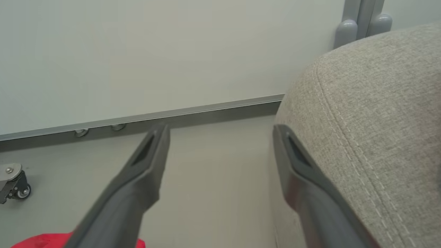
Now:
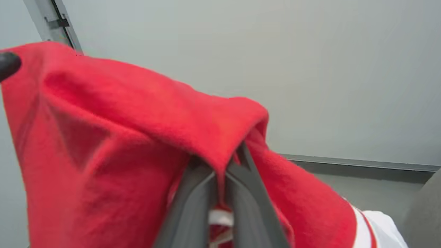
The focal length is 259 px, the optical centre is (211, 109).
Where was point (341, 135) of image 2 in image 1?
[211, 78]
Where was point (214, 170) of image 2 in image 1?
moved
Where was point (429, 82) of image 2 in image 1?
[280, 0]
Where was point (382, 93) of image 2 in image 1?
[238, 20]
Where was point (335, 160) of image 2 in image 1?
[213, 106]
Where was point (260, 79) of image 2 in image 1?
[100, 28]
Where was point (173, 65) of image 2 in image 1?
out of view
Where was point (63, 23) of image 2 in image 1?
out of view
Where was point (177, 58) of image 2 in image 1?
out of view
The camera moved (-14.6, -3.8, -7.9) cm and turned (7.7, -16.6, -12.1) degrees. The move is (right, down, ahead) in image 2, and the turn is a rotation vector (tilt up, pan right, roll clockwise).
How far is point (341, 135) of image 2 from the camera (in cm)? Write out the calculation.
In image 1: (211, 78)
Lens distortion: small
With the camera's turn undone = (211, 78) rotated by (-7.7, 16.6, 12.1) degrees = (291, 121)
Disparity in x = 291 - 341 = -50 px
Pixels from centre = 291 - 211 = 80 px
Depth = (focal length · move right - pixels from centre · move ahead) / disparity = (259 · (-14.6) - 80 · (-7.9)) / (-50) = (-3781.4 - (-632)) / (-50) = -3149.4 / (-50) = 63.0 cm
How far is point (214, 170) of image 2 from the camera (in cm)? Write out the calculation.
In image 1: it moved, so can't triangulate
Depth ≈ 8.5 cm
